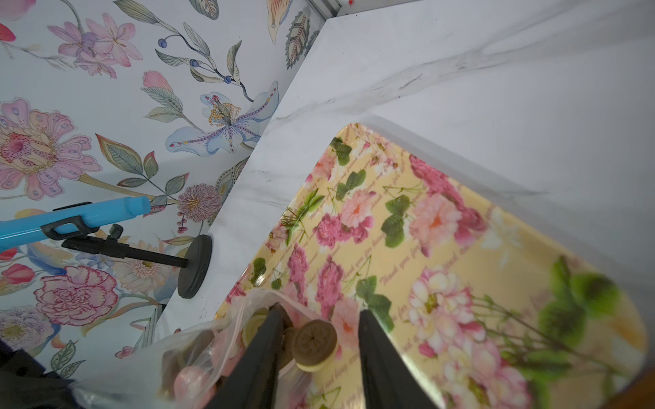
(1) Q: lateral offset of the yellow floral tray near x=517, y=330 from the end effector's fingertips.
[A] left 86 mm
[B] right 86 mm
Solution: B
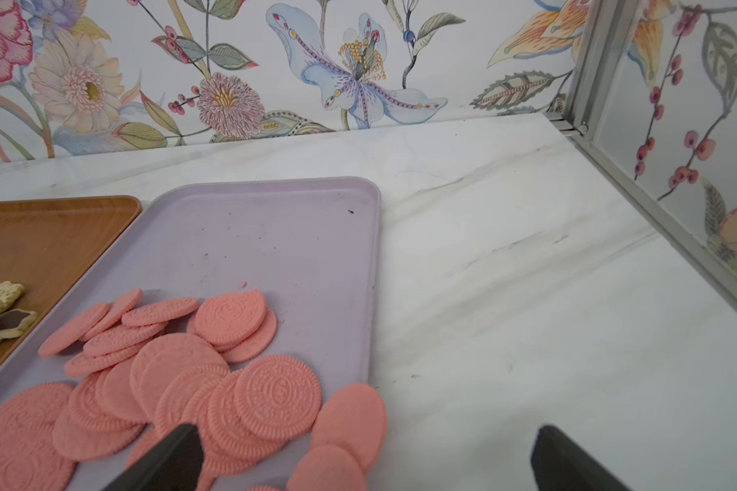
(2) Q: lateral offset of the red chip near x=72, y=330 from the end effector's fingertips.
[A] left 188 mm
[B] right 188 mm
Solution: A
